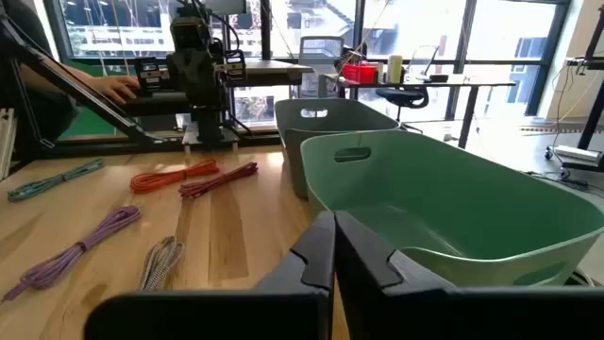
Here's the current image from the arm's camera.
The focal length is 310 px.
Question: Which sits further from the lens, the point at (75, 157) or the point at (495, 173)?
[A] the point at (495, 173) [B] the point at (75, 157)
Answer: [B]

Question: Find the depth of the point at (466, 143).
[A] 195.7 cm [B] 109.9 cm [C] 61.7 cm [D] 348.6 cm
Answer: [D]

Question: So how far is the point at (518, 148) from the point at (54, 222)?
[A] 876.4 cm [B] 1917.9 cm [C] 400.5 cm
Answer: [C]

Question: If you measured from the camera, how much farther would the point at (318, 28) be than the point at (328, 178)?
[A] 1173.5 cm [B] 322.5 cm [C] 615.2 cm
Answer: [B]

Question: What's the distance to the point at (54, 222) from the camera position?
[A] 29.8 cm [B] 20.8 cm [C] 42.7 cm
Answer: [C]

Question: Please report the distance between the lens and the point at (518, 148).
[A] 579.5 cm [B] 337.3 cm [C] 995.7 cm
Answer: [B]

